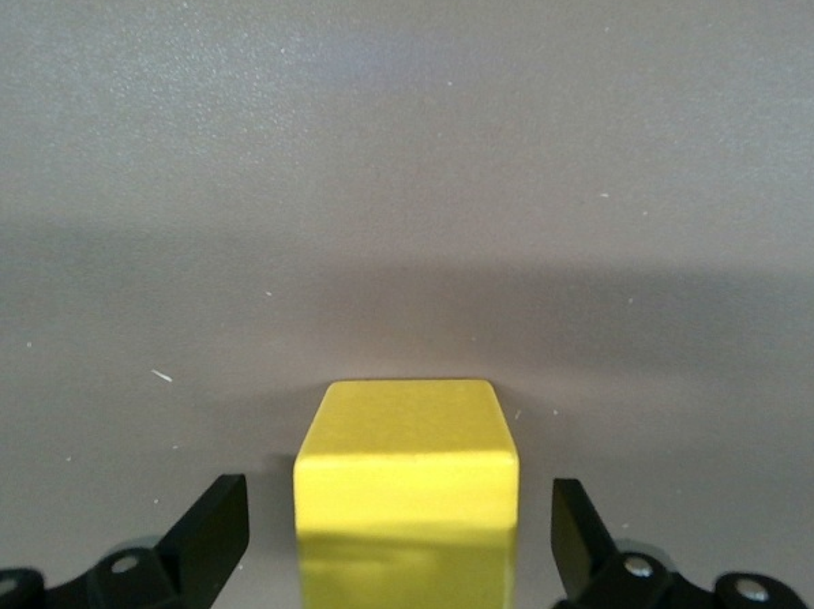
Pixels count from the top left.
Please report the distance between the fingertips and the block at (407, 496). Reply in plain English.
The gap between the jaw tips and the block at (407, 496) is about 5.0 cm.

